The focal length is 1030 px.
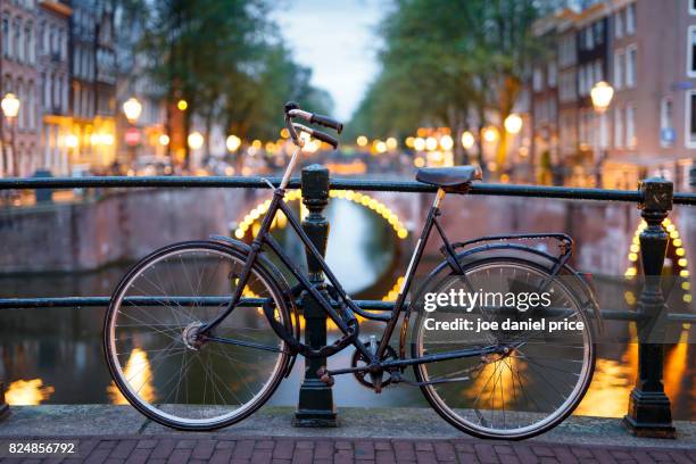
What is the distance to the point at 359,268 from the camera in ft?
121

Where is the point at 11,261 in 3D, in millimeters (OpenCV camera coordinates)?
(-9025, 779, 27703)

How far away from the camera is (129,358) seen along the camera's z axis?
4.40 meters

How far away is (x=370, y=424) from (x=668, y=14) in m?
35.5

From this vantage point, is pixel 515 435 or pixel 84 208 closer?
pixel 515 435

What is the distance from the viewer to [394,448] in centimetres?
394

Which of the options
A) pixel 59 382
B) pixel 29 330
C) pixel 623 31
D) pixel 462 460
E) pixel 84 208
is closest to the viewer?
pixel 462 460

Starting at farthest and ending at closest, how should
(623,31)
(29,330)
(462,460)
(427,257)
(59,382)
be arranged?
(623,31)
(427,257)
(29,330)
(59,382)
(462,460)

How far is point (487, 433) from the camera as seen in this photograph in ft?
13.3

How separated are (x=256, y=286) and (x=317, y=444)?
2.17ft

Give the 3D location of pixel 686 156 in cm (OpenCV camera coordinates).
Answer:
(1140, -255, 3475)

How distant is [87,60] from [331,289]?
179 feet

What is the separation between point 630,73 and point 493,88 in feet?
18.3

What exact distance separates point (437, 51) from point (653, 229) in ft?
114

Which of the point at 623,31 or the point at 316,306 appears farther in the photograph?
the point at 623,31

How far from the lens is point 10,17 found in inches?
1706

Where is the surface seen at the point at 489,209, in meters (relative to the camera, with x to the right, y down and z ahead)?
(4.92, -0.77, 35.84)

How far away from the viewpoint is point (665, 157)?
3628cm

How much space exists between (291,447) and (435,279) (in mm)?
844

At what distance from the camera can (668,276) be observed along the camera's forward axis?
4312mm

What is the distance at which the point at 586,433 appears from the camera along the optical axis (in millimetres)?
4172

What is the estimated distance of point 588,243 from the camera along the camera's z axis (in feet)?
95.3
